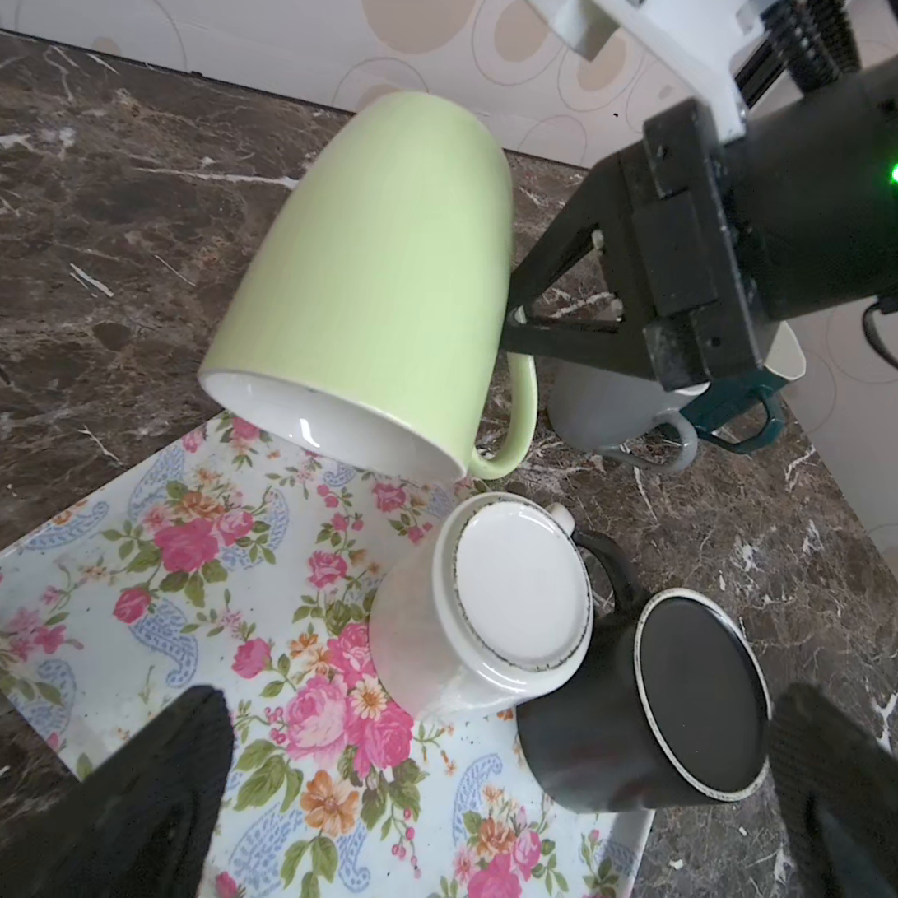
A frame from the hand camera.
Ranked by vertical place in the image, with rank 1 nearest the top edge, which of the upside-down white mug at x=484, y=621 or the green mug at x=381, y=287 has the lower-numbered rank?
Answer: the green mug
Would taping a card over the right half of the image leave the flowered tray at x=115, y=594 mostly uncovered?
Answer: yes
If you crop this photo a little at a time from the top edge, which of the green mug at x=381, y=287 or the upside-down white mug at x=484, y=621 gets cut off first?
Answer: the green mug
